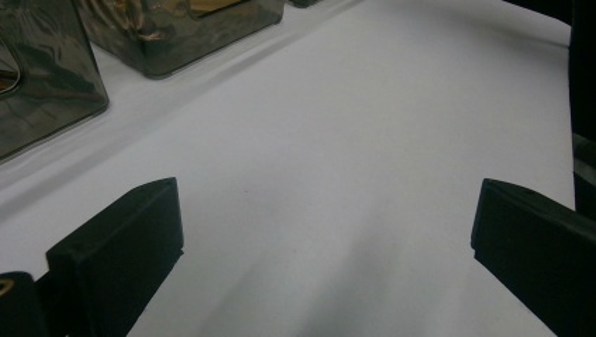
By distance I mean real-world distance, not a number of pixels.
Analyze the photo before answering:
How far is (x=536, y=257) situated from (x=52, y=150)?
197 mm

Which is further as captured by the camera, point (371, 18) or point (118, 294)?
point (371, 18)

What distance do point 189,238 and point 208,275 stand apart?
20mm

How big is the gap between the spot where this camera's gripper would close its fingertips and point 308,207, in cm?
4.6

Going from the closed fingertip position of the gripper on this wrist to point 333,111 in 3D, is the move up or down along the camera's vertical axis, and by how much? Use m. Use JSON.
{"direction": "up", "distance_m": 0.046}

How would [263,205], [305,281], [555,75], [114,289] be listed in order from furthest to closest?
[555,75]
[263,205]
[305,281]
[114,289]

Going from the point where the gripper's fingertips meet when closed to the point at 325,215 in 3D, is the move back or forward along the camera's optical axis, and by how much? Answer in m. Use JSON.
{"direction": "forward", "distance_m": 0.042}

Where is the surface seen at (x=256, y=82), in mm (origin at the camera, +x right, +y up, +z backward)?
(-29, 61, -218)

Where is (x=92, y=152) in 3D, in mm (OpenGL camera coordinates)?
(-105, 8, -156)

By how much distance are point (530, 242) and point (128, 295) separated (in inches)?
3.50

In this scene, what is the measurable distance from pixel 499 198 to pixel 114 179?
0.514ft

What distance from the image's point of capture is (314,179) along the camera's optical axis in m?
0.169

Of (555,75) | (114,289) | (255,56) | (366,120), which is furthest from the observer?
(555,75)

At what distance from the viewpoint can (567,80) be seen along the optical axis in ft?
1.016

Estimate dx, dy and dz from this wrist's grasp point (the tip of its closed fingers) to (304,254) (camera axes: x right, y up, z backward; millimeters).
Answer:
(-7, -33, -26)

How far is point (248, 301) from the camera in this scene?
4.76 inches

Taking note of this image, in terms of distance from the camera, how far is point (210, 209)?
0.476 ft

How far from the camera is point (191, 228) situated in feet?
0.451

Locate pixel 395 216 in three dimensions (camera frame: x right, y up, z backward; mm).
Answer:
(52, -26, -160)

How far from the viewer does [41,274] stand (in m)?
0.114

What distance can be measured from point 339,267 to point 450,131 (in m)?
0.142

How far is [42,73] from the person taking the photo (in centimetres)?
13.8

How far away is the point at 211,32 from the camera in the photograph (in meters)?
0.218

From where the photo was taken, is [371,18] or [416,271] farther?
[371,18]

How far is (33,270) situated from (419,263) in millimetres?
162

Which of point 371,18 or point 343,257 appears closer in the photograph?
point 343,257

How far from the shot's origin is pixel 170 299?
11.6cm
